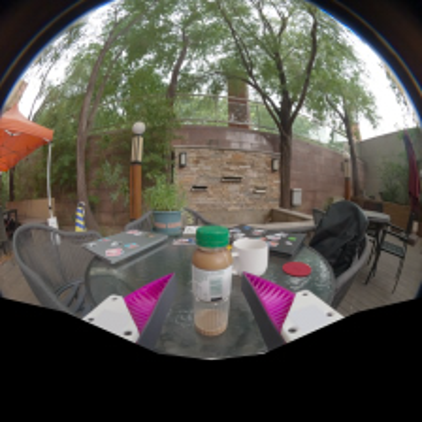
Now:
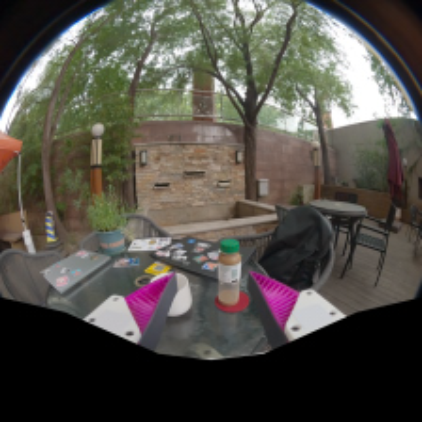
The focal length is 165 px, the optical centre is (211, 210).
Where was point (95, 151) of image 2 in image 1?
[135, 148]
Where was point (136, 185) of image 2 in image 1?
[174, 185]
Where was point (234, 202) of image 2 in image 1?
[268, 209]
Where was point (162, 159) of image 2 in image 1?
[201, 162]
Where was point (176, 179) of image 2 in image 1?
[213, 183]
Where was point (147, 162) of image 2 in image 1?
[186, 164]
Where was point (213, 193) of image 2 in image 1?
[249, 199]
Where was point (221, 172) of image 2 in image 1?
[257, 179]
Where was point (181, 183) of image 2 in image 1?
[219, 187]
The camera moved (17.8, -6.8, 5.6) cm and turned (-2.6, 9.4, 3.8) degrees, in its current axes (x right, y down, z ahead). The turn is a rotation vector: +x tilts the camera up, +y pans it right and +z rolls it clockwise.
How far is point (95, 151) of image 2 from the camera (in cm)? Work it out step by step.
In image 1: (135, 148)
Lens distortion: too large to triangulate
Depth ≈ 181.4 cm
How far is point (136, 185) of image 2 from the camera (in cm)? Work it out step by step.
In image 1: (174, 185)
Lens distortion: too large to triangulate
Depth ≈ 297.5 cm
